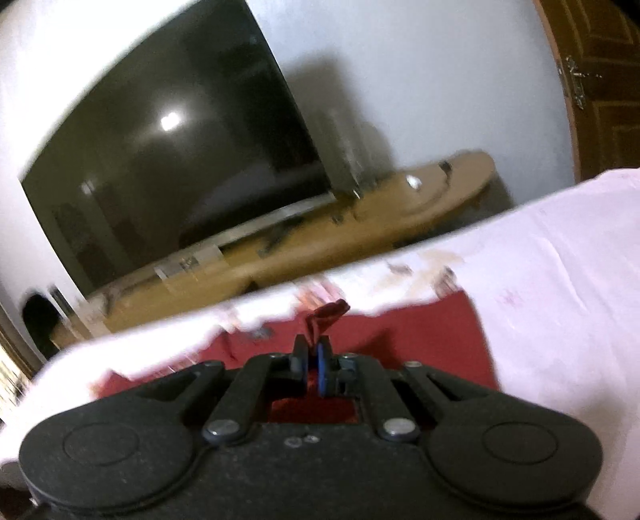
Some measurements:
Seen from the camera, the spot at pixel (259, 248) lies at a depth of 835 mm.
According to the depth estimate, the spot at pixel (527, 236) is 289 mm from the camera.
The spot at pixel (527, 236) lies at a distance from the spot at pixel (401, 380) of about 315 mm.
